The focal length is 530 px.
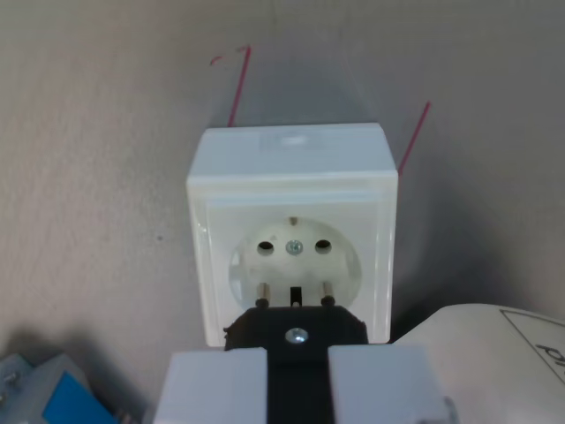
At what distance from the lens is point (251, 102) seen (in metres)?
0.188

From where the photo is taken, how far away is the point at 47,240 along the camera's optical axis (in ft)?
0.697

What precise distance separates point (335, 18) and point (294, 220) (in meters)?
0.070

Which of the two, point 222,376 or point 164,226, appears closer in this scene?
point 222,376

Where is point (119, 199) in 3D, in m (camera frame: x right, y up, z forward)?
(-0.062, 0.009, 0.204)

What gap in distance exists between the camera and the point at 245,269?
173mm

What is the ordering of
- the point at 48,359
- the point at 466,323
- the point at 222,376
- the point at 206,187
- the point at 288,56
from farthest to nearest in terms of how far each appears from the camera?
the point at 48,359 > the point at 466,323 > the point at 288,56 > the point at 206,187 > the point at 222,376

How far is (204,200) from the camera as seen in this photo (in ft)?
0.496

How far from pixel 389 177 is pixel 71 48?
0.376 feet

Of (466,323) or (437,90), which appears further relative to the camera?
(466,323)

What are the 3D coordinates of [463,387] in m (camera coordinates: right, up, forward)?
(0.075, -0.068, 0.226)

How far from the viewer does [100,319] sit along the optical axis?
0.229 meters

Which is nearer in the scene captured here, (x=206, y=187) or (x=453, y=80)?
(x=206, y=187)

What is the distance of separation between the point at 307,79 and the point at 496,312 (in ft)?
0.343

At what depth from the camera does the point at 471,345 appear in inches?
8.37

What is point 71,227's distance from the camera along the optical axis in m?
0.210

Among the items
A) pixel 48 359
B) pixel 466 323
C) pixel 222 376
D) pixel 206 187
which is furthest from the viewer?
pixel 48 359

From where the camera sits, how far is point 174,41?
17.9 centimetres

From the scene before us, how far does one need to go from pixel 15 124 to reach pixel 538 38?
0.181m

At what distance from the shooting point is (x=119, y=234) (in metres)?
0.211

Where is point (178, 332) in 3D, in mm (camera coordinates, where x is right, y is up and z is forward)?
(-45, -47, 231)

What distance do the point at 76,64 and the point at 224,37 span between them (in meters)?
0.051

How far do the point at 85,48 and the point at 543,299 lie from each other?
0.199 m
